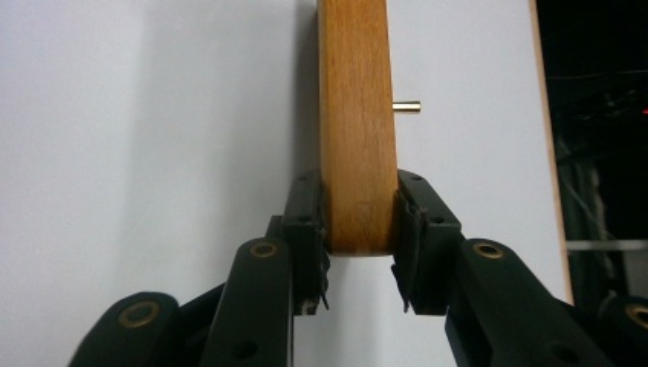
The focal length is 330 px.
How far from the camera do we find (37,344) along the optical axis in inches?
5.24

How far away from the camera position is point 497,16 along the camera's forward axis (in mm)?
360

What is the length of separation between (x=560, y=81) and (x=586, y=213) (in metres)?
0.793

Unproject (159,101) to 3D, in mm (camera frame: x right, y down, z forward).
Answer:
(-85, -42, 172)

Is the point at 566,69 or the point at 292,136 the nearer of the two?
the point at 292,136

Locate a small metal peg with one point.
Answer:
[407, 106]

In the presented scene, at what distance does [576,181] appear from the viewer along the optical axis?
1696 mm

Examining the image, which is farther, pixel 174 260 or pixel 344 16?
pixel 174 260

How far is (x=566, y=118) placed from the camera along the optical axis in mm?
1634

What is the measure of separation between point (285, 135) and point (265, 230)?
5.9cm

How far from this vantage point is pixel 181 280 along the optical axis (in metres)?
0.163

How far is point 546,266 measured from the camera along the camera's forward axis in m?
0.329

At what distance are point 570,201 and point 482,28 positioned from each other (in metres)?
1.697

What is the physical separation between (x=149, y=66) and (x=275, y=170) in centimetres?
8.6

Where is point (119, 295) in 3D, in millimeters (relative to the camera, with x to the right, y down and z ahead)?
(-92, 51, 149)

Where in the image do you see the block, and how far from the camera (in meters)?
(355,115), 0.100 meters

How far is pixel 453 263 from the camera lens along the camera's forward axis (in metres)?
0.075

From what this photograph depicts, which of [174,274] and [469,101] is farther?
[469,101]

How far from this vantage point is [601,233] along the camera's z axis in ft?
5.591
